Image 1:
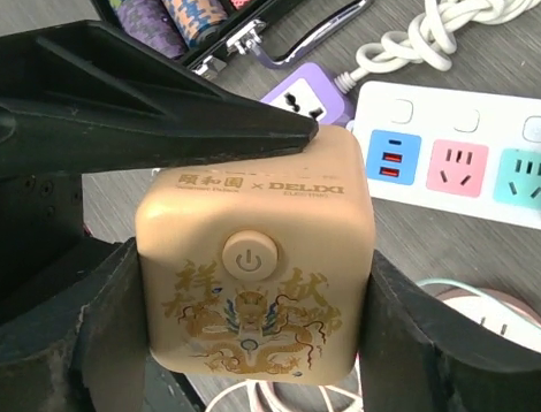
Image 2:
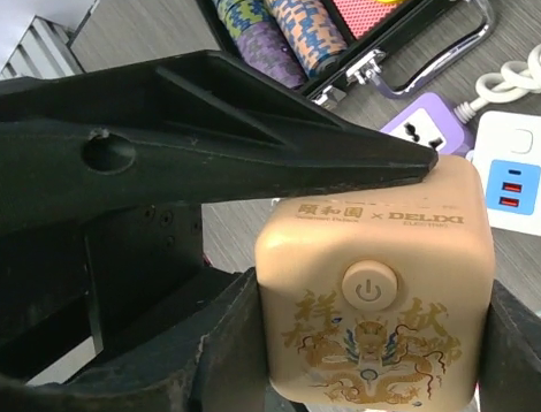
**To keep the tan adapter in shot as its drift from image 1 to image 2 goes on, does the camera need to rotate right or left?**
right

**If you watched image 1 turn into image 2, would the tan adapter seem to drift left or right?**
right

